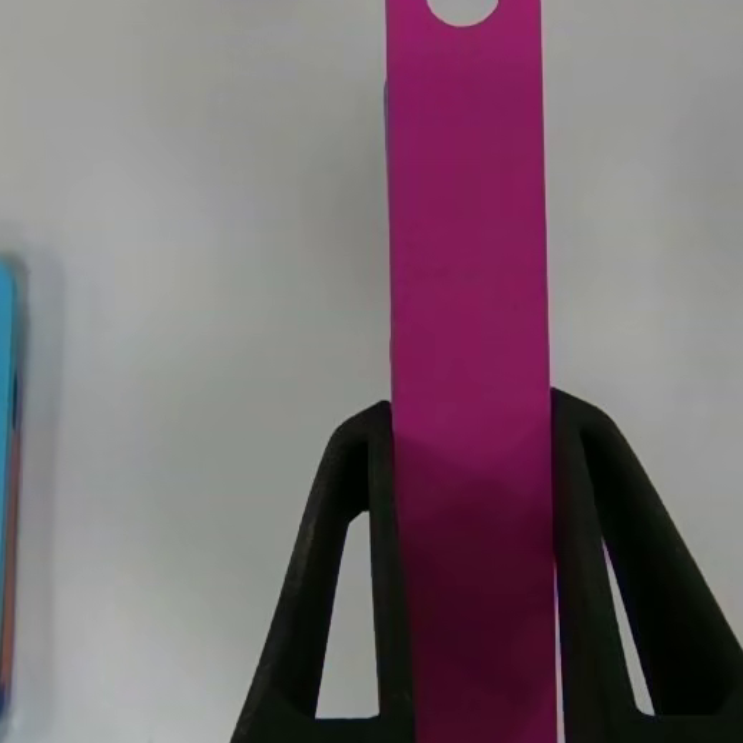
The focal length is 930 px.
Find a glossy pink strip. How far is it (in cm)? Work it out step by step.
Location: (465, 302)
Edges: (391, 417), (551, 408)
Apparent size = √((551 - 391)² + (417 - 408)²) = 160 px
Actual size ≈ 2.1 cm
Depth = focal length · actual size / apparent size = 930 · 2.1 / 160 = 12.2 cm
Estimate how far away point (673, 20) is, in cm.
24.3
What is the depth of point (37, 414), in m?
0.222
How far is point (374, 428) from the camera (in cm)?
12.7
